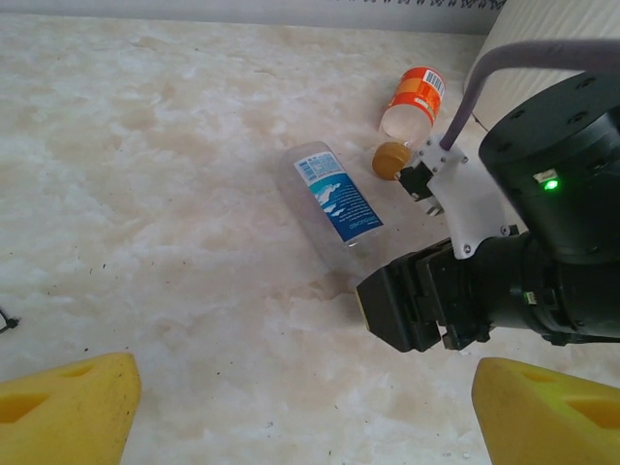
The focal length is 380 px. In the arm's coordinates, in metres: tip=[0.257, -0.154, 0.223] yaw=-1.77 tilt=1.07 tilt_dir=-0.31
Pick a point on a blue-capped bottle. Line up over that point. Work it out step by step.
Blue-capped bottle: pixel (345, 230)
Spot straight below the gripper: (243, 452)
Offset right in the picture ≈ 0.064 m
Offset up in the picture ≈ 0.158 m
Picture right, in the arm's axes = (cos(yaw), sin(yaw)) = (cos(-1.77), sin(-1.77)) = (-0.198, -0.980)
Picture up, in the arm's axes = (-sin(yaw), cos(yaw)) = (0.980, -0.198)
Move = offset right × picture right + offset up × picture up = 0.064 × (-0.198, -0.980) + 0.158 × (0.980, -0.198) = (0.142, -0.094) m
Target = tip + move = (0.257, -0.154) + (0.142, -0.094) = (0.399, -0.248) m
Distance to move = √(0.142² + (-0.094)²) = 0.170 m
Lined up already (within 0.02 m)? 0.170 ≥ 0.02, so no
